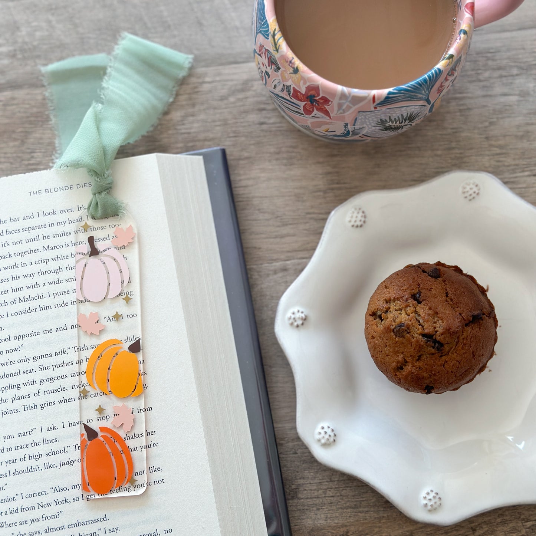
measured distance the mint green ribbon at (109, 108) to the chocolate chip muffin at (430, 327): 18 cm
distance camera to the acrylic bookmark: 32 cm
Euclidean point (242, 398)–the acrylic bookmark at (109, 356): 6 cm
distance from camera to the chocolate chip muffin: 30 cm
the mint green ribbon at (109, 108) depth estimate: 34 cm
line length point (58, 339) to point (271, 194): 12 cm
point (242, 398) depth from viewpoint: 33 cm
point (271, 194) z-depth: 35 cm
